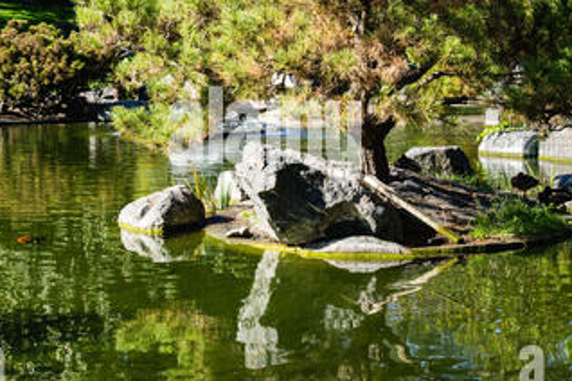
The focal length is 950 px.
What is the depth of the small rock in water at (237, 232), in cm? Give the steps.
Edges: (225, 233), (253, 233)
True size ≈ 36.4 cm
Size in pixels = 253 − 225 = 28 px
Depth = focal length × true size ÷ size in pixels = 950 × 36.4 ÷ 28 = 1235.0 cm
